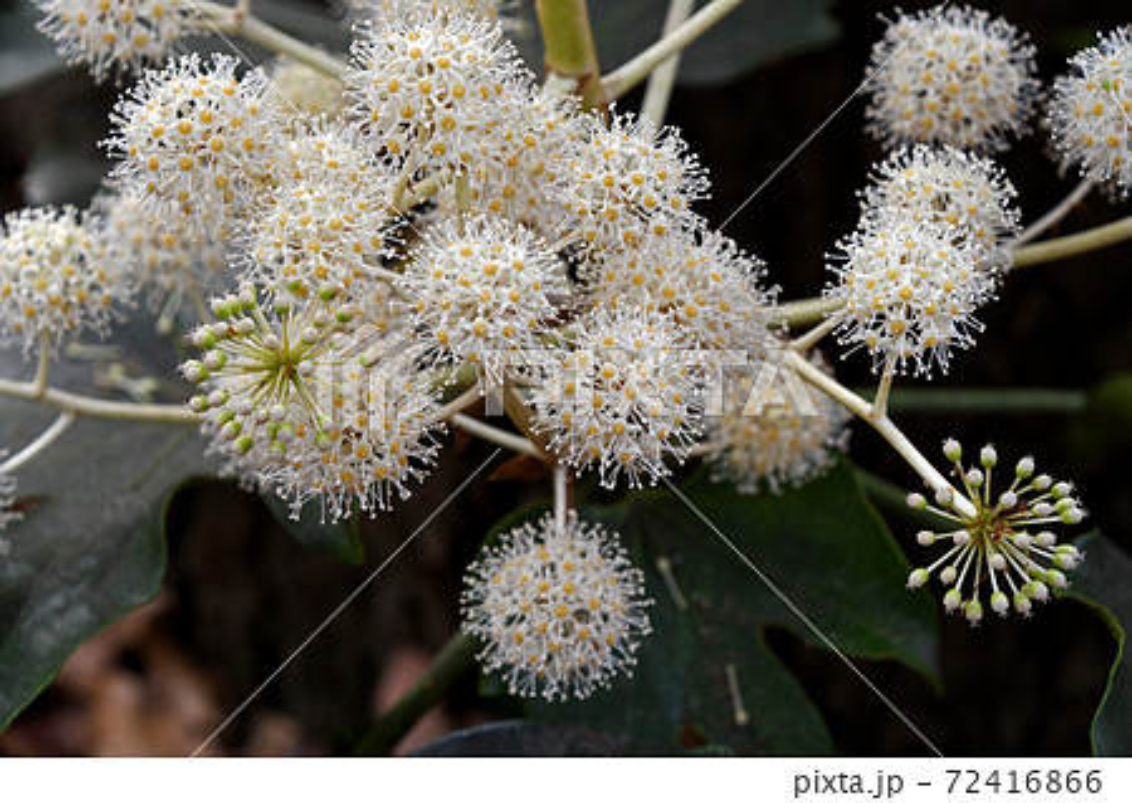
<question>Camera distance of the dark green leaf located at x=740, y=615, in mm? No need to be exact.</question>
<answer>369</answer>
<question>Which one is less deep in the scene, pixel x=466, y=346 or pixel x=119, y=461?</question>
<answer>pixel x=466, y=346</answer>
<question>Quick one: the green stem located at x=987, y=401 nearer the lens than pixel x=315, y=529?</question>
<answer>No.</answer>
<question>Pixel x=854, y=529 — depth, in mm? No need to be exact.</question>
<answer>362</answer>
<question>So how far is pixel x=315, y=529 from the dark green leaf located at x=740, y=615, in mm? No need to be exact.</question>
<answer>92</answer>
<question>How far does pixel x=854, y=529 sit from the green stem located at x=987, y=401, in mm? No need to be exact.</question>
<answer>60</answer>
